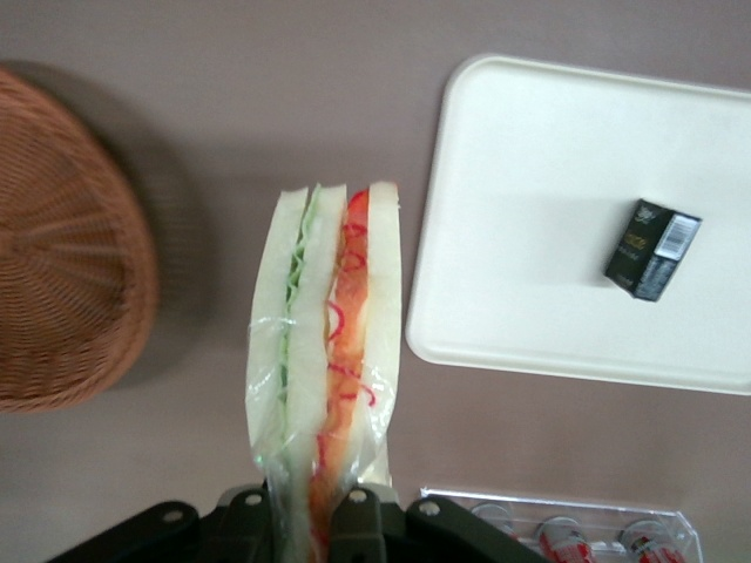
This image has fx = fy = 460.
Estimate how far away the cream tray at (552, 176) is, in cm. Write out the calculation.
Physical size ≈ 27.5 cm
Opposite edges: (576, 377), (608, 73)
Apparent size = √((608 - 576)² + (377 - 73)²) = 306 px
Distance from the camera = focal length × physical size / apparent size = 460 × 27.5 / 306 = 41.3 cm
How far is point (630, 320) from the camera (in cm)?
43.0
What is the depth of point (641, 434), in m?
0.48
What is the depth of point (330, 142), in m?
0.37
